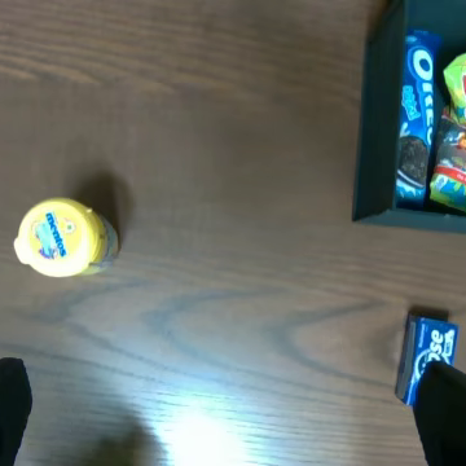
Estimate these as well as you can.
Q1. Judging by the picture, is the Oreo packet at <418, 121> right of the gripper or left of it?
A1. Right.

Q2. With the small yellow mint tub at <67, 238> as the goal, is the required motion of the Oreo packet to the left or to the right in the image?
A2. Left.

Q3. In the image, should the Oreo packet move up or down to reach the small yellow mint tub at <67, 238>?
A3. Down.

